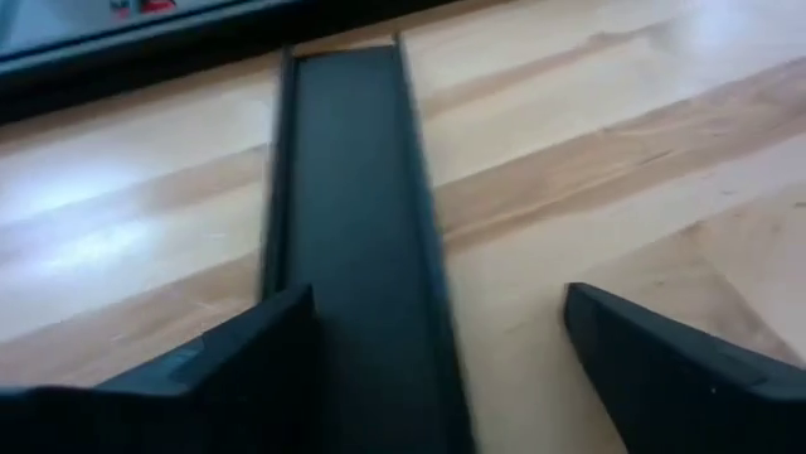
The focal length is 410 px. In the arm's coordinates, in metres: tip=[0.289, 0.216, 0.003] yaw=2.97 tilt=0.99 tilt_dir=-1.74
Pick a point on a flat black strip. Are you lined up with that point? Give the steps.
Flat black strip: pixel (346, 240)
Spot straight below the gripper: (442, 312)
Offset right in the picture ≈ -0.030 m
Offset up in the picture ≈ 0.025 m
Picture right, in the arm's axes = (cos(yaw), sin(yaw)) = (cos(2.97), sin(2.97)) = (-0.985, 0.171)
Picture up, in the arm's axes = (-sin(yaw), cos(yaw)) = (-0.171, -0.985)
Move = offset right × picture right + offset up × picture up = -0.030 × (-0.985, 0.171) + 0.025 × (-0.171, -0.985) = (0.025, -0.030) m
Goal = tip + move = (0.289, 0.216) + (0.025, -0.030) = (0.314, 0.186) m
Distance to move = √(0.025² + (-0.030)²) = 0.039 m
Lined up (within 0.02 m)? 0.039 ≥ 0.02, so no
